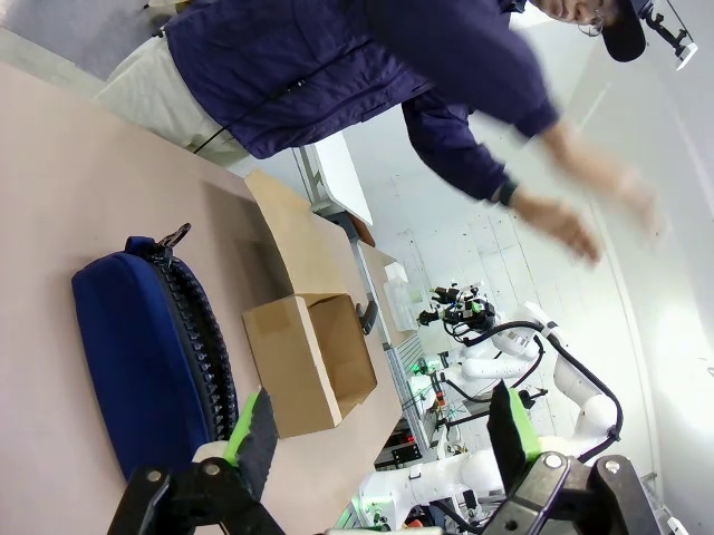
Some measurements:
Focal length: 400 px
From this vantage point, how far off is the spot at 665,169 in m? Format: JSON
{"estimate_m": 1.94}

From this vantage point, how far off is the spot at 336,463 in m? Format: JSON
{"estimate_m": 0.64}

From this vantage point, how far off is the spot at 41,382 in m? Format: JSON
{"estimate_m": 0.23}

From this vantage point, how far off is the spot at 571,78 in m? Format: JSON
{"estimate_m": 2.47}

